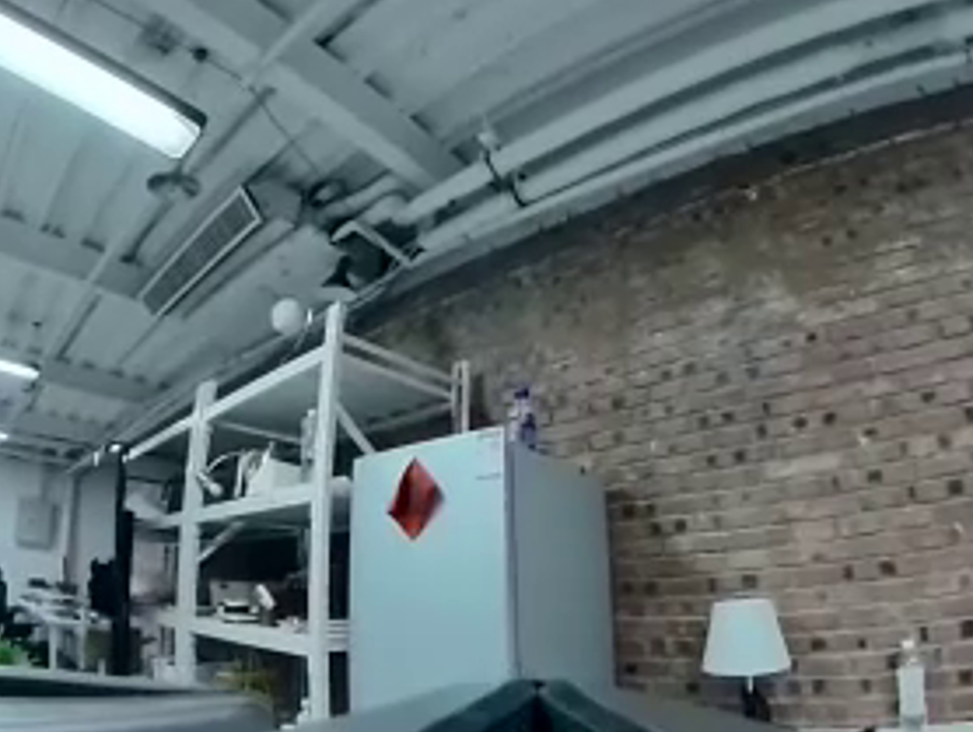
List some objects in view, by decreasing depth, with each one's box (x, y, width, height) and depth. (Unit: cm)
white metal storage rack: [130, 305, 342, 413]; 184.4 cm
white table lamp: [704, 595, 87, 126]; 113.7 cm
clear plastic bottle: [896, 634, 32, 98]; 102.2 cm

